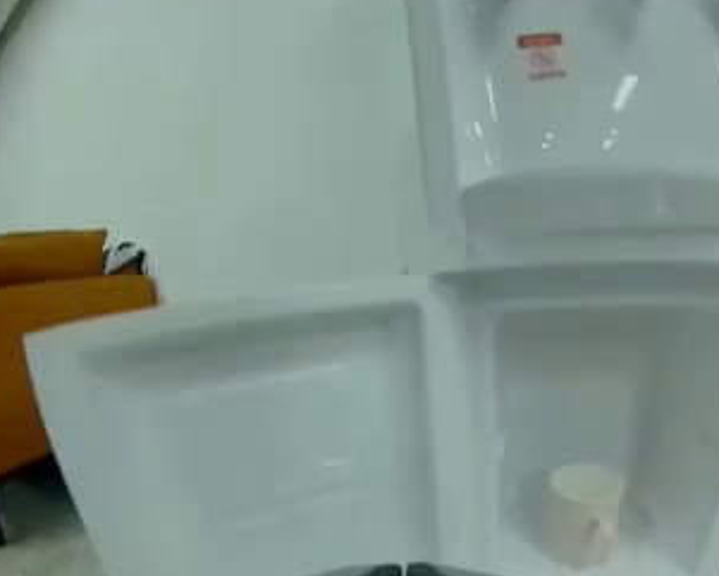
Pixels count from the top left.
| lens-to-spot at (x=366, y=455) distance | 28.4 cm |
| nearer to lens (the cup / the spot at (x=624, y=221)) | The spot at (x=624, y=221) |
